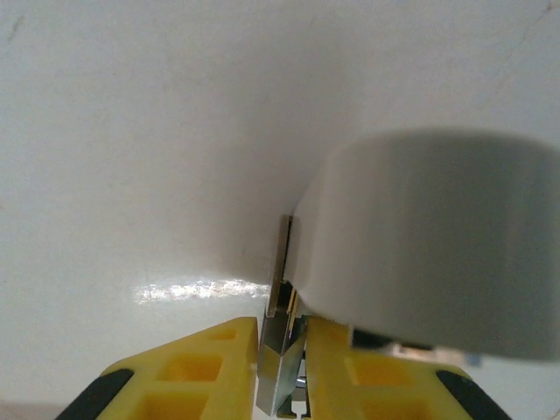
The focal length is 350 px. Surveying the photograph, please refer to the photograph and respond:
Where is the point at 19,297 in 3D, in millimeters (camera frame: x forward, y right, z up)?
(114, -86, -29)

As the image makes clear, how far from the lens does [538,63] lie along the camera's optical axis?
0.259 ft

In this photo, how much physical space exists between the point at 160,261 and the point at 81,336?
45 mm

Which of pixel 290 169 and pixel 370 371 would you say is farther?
pixel 290 169

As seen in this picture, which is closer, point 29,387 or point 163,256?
point 163,256

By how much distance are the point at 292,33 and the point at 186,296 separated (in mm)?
81

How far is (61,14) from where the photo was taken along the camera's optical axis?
8.1 cm

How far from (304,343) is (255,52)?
0.242 feet

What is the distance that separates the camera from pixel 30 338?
120mm

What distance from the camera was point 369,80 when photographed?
0.271ft

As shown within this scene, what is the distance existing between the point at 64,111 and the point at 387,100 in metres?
0.083

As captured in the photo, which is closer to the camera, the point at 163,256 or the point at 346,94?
the point at 346,94

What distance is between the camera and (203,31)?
0.265 feet

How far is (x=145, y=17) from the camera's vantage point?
80 mm

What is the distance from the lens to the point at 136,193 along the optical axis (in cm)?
9.7

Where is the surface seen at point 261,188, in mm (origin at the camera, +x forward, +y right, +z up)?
(94, -5, 6)

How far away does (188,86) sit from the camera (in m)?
0.086
